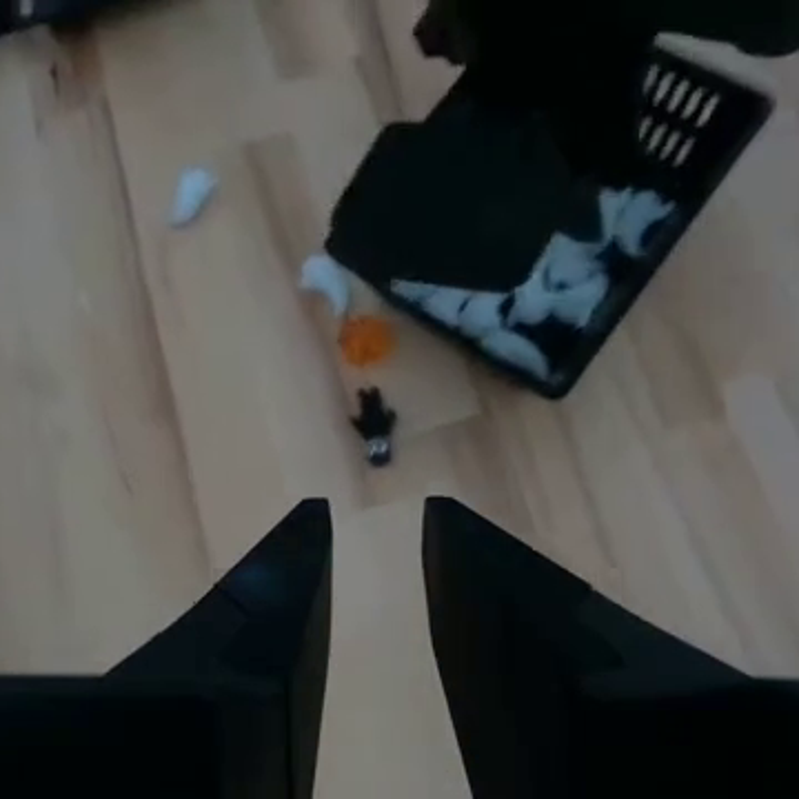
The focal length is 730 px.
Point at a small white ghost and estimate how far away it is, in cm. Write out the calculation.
Location: (196, 180)
Endpoints: (176, 227), (204, 169)
Size in the image = √((204 − 176)² + (227 − 169)²) = 64 px
Physical size ≈ 3.3 cm
Depth = focal length × physical size ÷ size in the image = 730 × 3.3 ÷ 64 = 37.6 cm
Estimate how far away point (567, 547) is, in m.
0.297
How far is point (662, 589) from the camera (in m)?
0.286
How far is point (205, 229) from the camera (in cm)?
36.8
